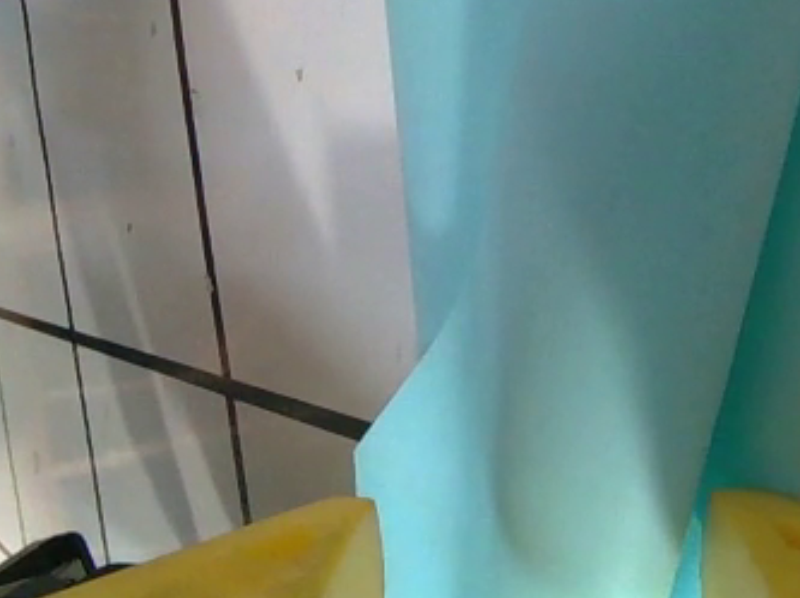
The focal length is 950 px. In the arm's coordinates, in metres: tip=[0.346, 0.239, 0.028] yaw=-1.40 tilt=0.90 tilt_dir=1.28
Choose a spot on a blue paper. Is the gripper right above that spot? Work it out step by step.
Blue paper: pixel (532, 462)
Where the gripper would land: (550, 540)
Offset right in the image ≈ -0.003 m
Offset up in the image ≈ 0.008 m
Image right, in the arm's axes = (cos(yaw), sin(yaw)) = (cos(-1.40), sin(-1.40)) = (0.170, -0.985)
Image up, in the arm's axes = (-sin(yaw), cos(yaw)) = (0.985, 0.170)
Move = offset right × image right + offset up × image up = -0.003 × (0.170, -0.985) + 0.008 × (0.985, 0.170) = (0.007, 0.004) m
Target = tip + move = (0.346, 0.239) + (0.007, 0.004) = (0.353, 0.243) m
Distance to move = √(0.007² + 0.004²) = 0.008 m
Lined up (within 0.02 m)? 0.008 < 0.02, so yes
